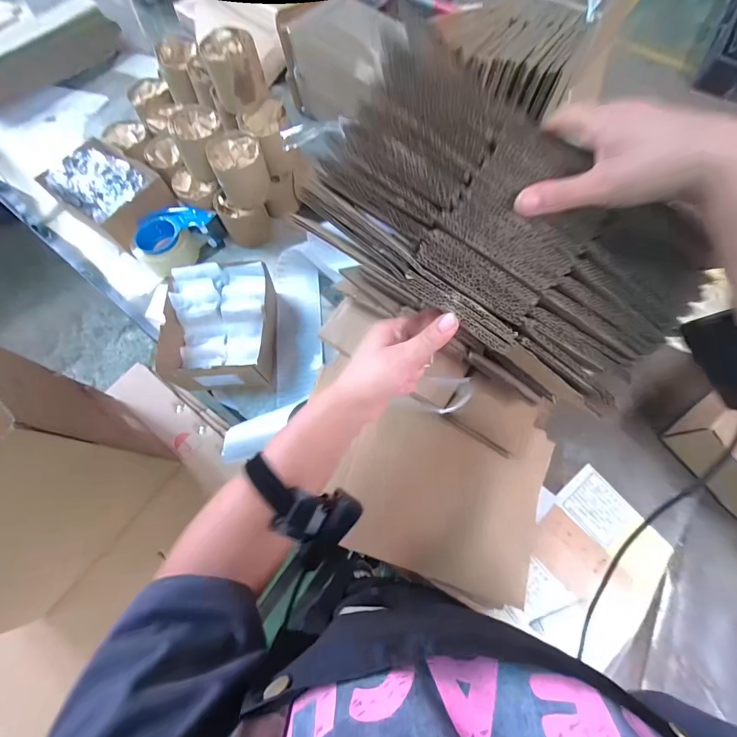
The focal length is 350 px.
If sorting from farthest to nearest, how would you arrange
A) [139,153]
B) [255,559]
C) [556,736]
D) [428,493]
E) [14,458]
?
[139,153] → [14,458] → [428,493] → [255,559] → [556,736]

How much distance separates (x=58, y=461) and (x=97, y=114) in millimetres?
843

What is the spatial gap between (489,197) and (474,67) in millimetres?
333

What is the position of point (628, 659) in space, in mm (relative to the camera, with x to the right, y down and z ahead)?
(345, 385, 459)

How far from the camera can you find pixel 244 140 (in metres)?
0.597

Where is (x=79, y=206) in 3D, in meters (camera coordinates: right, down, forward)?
(-0.555, -0.310, 0.664)

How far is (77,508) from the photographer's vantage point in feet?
1.946

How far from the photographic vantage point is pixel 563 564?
492 millimetres

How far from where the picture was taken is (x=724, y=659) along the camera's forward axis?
0.455 metres

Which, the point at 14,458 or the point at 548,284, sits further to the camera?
the point at 14,458

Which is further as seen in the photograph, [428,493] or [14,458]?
[14,458]

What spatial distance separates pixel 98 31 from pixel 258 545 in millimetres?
1354

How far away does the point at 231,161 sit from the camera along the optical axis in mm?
591

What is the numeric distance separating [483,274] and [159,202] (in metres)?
0.718

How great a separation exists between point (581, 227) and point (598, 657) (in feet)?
1.798

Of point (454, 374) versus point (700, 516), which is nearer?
point (454, 374)

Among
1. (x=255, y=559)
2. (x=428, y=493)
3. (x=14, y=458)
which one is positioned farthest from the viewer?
(x=14, y=458)

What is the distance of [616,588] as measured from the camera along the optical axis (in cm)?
48.9

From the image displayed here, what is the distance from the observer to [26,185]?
75.7 cm

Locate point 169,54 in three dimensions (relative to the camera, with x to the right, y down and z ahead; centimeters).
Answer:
(-39.5, -62.4, 68.8)

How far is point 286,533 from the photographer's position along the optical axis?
0.278 meters

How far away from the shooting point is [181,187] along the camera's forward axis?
659 mm

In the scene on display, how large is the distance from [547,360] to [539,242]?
3.86 inches
